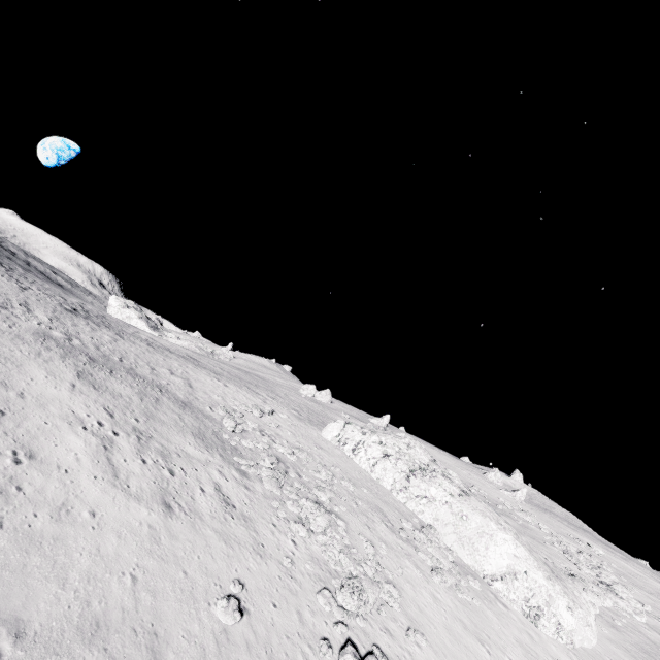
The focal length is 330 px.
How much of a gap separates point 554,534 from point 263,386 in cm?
4160

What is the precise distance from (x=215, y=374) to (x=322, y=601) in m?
28.3

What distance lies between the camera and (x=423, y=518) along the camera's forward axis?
27188mm

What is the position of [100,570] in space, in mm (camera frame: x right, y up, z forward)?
(-7453, -7821, 10719)

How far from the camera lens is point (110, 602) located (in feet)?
33.1

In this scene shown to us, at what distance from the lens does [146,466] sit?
1633cm

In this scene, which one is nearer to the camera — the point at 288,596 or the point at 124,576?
the point at 124,576

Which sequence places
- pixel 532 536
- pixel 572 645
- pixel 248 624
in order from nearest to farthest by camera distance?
pixel 248 624 < pixel 572 645 < pixel 532 536

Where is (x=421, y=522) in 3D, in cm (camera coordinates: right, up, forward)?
(738, -1554, 2667)

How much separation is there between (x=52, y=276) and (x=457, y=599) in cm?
9562

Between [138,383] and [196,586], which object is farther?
[138,383]

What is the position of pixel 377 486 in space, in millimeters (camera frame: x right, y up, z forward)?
(4232, -13789, 29125)

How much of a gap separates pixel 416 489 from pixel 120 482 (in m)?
23.2

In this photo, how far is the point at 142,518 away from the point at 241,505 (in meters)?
5.42

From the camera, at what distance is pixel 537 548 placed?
33.7 metres

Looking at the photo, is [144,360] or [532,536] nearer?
[144,360]

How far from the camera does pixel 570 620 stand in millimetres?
21703

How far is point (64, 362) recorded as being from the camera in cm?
2116

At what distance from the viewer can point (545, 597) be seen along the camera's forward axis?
22484 millimetres

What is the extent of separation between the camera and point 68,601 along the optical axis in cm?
948

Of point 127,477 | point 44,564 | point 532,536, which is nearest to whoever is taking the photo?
point 44,564

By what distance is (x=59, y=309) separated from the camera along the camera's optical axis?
31719 millimetres

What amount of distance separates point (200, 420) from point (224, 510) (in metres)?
8.97
